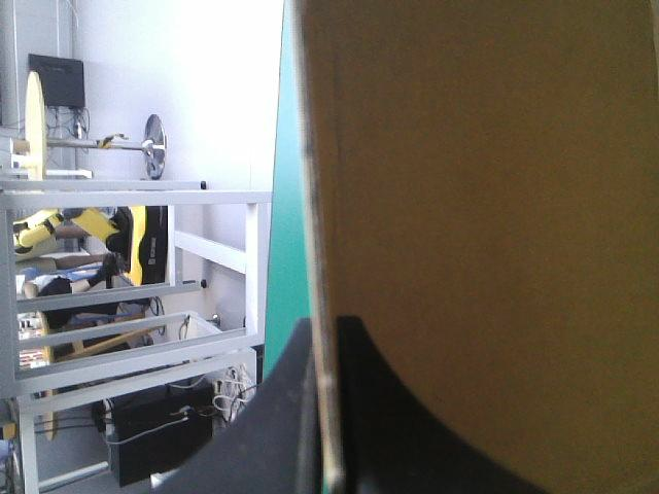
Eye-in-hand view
Which one is farther, camera-wise: the spot at pixel (88, 351) or the spot at pixel (256, 197)?
Answer: the spot at pixel (88, 351)
the camera and the spot at pixel (157, 362) less than 10 ft apart? (Y/N)
Answer: Y
Give me the depth of the spot at pixel (170, 285). Round it.
Answer: ~10 ft
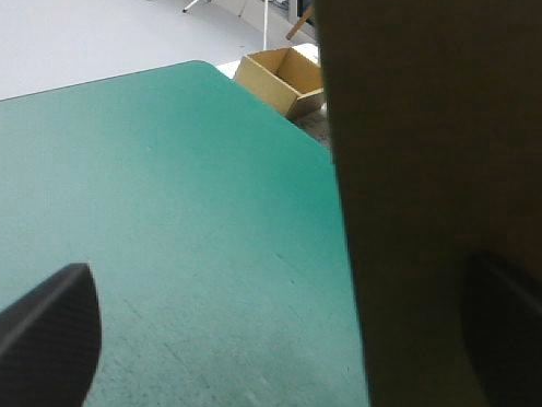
Which one is farther, camera-wise: the spot at pixel (297, 365) or the spot at pixel (438, 61)?
Answer: the spot at pixel (297, 365)
the camera and the spot at pixel (472, 130) less than 0.8 ft apart? (Y/N)
Answer: Y
Give me the depth of the spot at pixel (305, 24). Round it.
Answer: ~15 ft
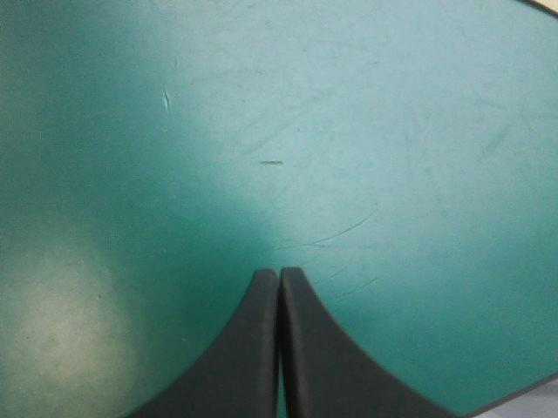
the camera and the spot at pixel (216, 28) less than 1 ft apart? (Y/N)
Answer: Y
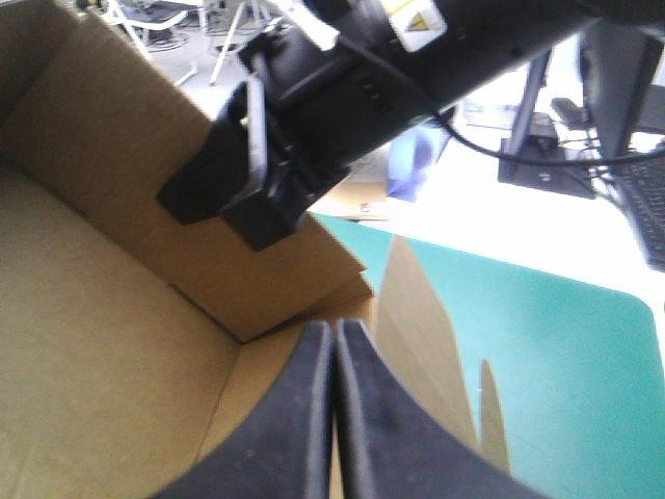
the camera and the spot at pixel (659, 332) less than 4 ft apart? (Y/N)
Answer: Y
